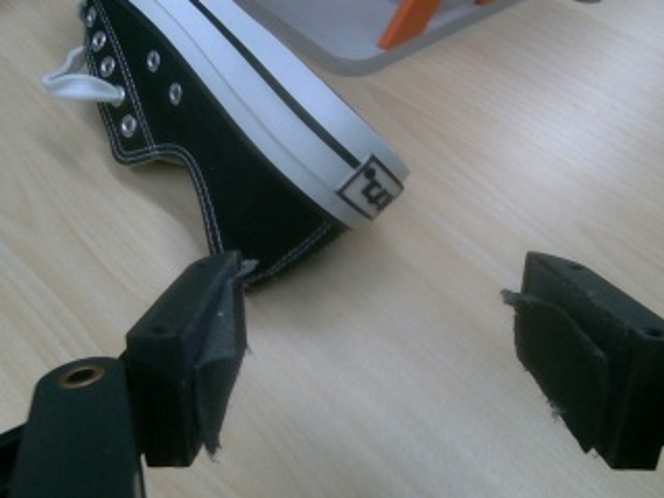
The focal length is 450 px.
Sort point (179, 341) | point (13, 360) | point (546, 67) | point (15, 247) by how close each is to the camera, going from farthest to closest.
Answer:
point (546, 67)
point (15, 247)
point (13, 360)
point (179, 341)

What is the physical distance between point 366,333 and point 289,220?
57mm

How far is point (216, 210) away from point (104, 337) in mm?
65

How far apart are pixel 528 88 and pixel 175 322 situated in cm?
29.8

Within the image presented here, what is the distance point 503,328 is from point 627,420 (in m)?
0.132

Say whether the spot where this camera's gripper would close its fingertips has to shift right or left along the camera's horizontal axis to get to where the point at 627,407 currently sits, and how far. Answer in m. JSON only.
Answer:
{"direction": "right", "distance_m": 0.034}

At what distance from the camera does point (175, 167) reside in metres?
0.223

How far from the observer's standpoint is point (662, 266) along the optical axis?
0.742ft

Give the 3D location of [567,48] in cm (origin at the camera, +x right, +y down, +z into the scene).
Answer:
(17.5, -14.9, 33.1)

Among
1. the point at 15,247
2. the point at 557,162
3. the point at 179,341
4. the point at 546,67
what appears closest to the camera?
the point at 179,341

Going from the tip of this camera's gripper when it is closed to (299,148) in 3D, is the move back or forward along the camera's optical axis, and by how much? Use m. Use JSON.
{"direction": "forward", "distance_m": 0.041}

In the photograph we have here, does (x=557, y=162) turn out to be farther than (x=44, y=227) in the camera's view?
Yes

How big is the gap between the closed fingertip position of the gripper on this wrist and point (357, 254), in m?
0.096

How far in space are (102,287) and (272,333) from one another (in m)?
0.072

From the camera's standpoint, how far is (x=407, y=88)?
0.917ft

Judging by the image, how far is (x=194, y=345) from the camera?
0.070 m

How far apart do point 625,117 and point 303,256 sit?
0.817 feet

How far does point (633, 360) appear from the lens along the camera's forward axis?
65 mm

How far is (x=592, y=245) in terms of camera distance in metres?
0.228

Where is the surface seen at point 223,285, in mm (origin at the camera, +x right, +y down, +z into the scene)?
(-21, 7, 86)

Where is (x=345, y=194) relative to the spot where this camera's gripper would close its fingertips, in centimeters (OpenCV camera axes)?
(-0.6, -2.5, 4.4)

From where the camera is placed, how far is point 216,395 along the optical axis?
3.09 inches

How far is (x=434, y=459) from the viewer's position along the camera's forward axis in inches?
6.44

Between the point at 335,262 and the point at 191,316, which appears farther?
the point at 335,262

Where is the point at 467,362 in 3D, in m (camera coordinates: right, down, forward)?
(0.056, 0.047, 0.186)

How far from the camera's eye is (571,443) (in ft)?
0.567
